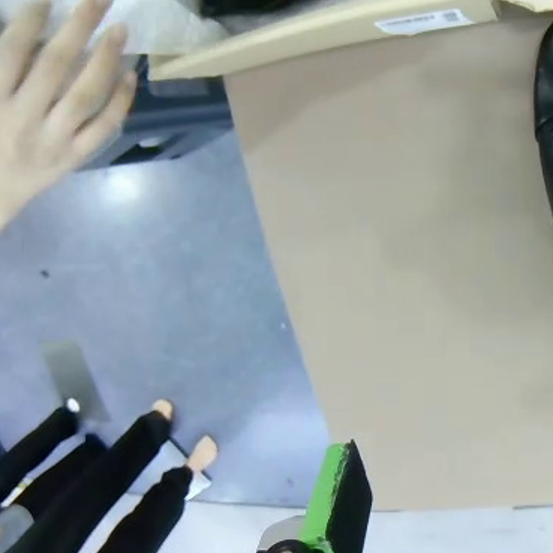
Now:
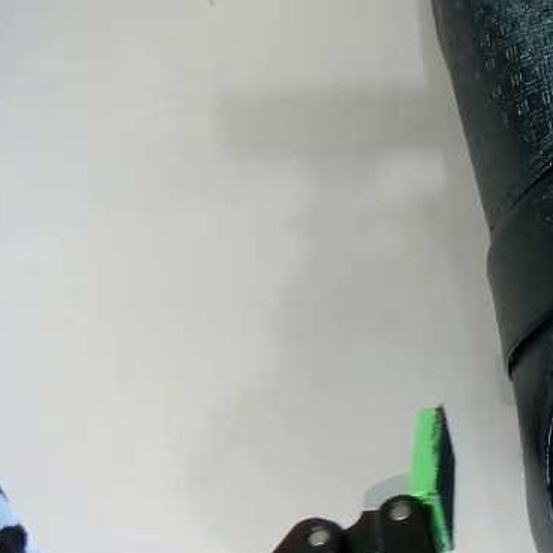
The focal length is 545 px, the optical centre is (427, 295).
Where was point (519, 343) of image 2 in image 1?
out of view
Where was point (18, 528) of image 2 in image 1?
[188, 466]
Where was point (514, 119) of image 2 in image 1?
out of view
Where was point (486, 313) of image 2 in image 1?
out of view
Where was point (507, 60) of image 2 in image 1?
out of view
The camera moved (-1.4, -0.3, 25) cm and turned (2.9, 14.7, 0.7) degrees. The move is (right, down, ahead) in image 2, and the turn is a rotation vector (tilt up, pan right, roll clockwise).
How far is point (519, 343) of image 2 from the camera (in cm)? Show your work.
In image 1: out of view, so can't triangulate
Estimated depth ≈ 10.2 cm
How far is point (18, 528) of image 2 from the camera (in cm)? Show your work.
In image 1: (188, 466)
Lens distortion: too large to triangulate
Estimated depth ≈ 127.7 cm
